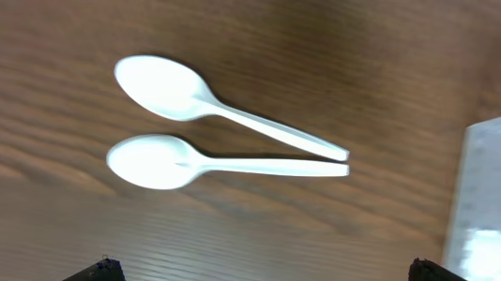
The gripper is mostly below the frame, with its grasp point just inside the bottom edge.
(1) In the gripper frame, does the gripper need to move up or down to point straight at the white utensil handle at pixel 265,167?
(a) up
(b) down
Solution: b
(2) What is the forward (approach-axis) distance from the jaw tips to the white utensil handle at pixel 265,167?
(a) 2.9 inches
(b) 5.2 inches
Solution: b
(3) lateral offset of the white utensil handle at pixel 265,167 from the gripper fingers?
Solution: 0.1 inches to the right.
